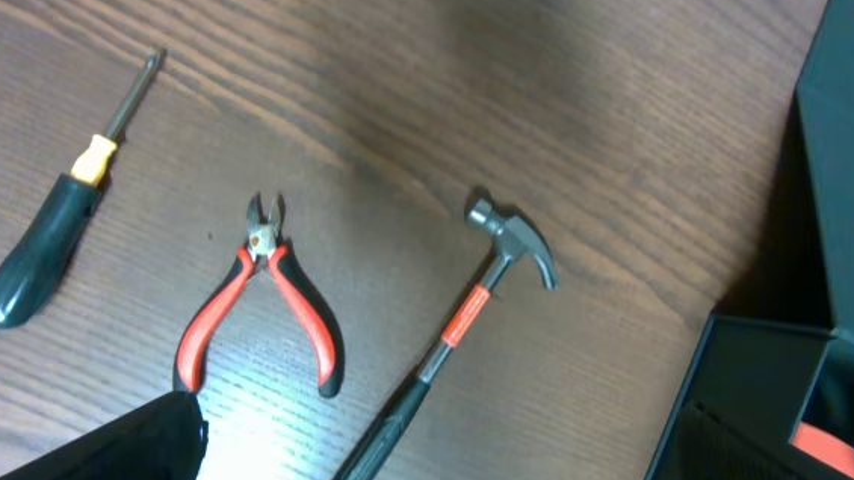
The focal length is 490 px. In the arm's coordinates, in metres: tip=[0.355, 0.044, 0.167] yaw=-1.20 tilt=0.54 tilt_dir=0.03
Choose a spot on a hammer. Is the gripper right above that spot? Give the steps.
Hammer: at (519, 240)
Going straight down, the gripper lands at: (376, 327)
Offset right in the image ≈ 0.077 m
Offset up in the image ≈ 0.048 m
Image right, in the arm's axes = (cos(yaw), sin(yaw)) = (cos(-1.20), sin(-1.20)) = (0.362, -0.932)
Image up, in the arm's axes = (-sin(yaw), cos(yaw)) = (0.932, 0.362)
Move = offset right × image right + offset up × image up = 0.077 × (0.362, -0.932) + 0.048 × (0.932, 0.362) = (0.073, -0.054) m
Target = tip + move = (0.355, 0.044) + (0.073, -0.054) = (0.428, -0.010) m
Length of the move = √(0.073² + (-0.054)²) = 0.091 m
Lined up (within 0.02 m)? 0.091 ≥ 0.02, so no
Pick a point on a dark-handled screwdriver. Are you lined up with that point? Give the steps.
Dark-handled screwdriver: at (27, 276)
Going straight down, the gripper lands at: (376, 327)
Offset right in the image ≈ -0.161 m
Offset up in the image ≈ 0.026 m
Image right, in the arm's axes = (cos(yaw), sin(yaw)) = (cos(-1.20), sin(-1.20)) = (0.362, -0.932)
Image up, in the arm's axes = (-sin(yaw), cos(yaw)) = (0.932, 0.362)
Move = offset right × image right + offset up × image up = -0.161 × (0.362, -0.932) + 0.026 × (0.932, 0.362) = (-0.034, 0.159) m
Target = tip + move = (0.355, 0.044) + (-0.034, 0.159) = (0.321, 0.203) m
Length of the move = √((-0.034)² + 0.159²) = 0.163 m
Lined up (within 0.02 m)? 0.163 ≥ 0.02, so no
